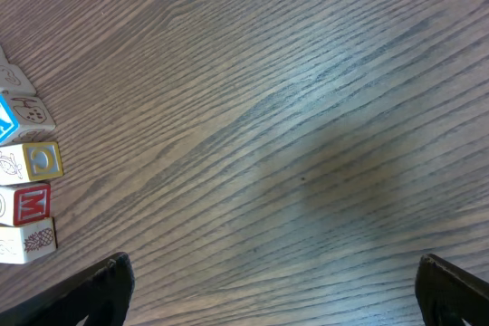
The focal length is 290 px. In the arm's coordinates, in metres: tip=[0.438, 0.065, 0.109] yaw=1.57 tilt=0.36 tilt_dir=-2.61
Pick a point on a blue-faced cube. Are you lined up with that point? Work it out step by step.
Blue-faced cube: pixel (18, 119)
Going straight down, the gripper lands at: (304, 192)
Offset right in the image: about -0.214 m
Offset up in the image: about 0.051 m
Image right, in the arm's axes = (cos(yaw), sin(yaw)) = (cos(1.57), sin(1.57)) = (0.001, 1.000)
Image up, in the arm's axes = (-sin(yaw), cos(yaw)) = (-1.000, 0.001)
Move = offset right * image right + offset up * image up = -0.214 * (0.001, 1.000) + 0.051 * (-1.000, 0.001) = (-0.051, -0.214) m
New position = tip + move = (0.438, 0.065) + (-0.051, -0.214) = (0.387, -0.149) m
Distance to move = sqrt((-0.051)^2 + (-0.214)^2) = 0.220 m
Lined up (within 0.02 m)? 0.220 >= 0.02, so no
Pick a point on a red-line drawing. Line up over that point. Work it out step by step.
Red-line drawing: pixel (41, 238)
Going straight down, the gripper lands at: (304, 192)
Offset right in the image: about -0.221 m
Offset up in the image: about -0.049 m
Image right, in the arm's axes = (cos(yaw), sin(yaw)) = (cos(1.57), sin(1.57)) = (0.001, 1.000)
Image up, in the arm's axes = (-sin(yaw), cos(yaw)) = (-1.000, 0.001)
Move = offset right * image right + offset up * image up = -0.221 * (0.001, 1.000) + (-0.049) * (-1.000, 0.001) = (0.049, -0.221) m
New position = tip + move = (0.438, 0.065) + (0.049, -0.221) = (0.487, -0.156) m
Distance to move = sqrt(0.049^2 + (-0.221)^2) = 0.226 m
Lined up before moving (within 0.02 m)? 0.226 >= 0.02, so no
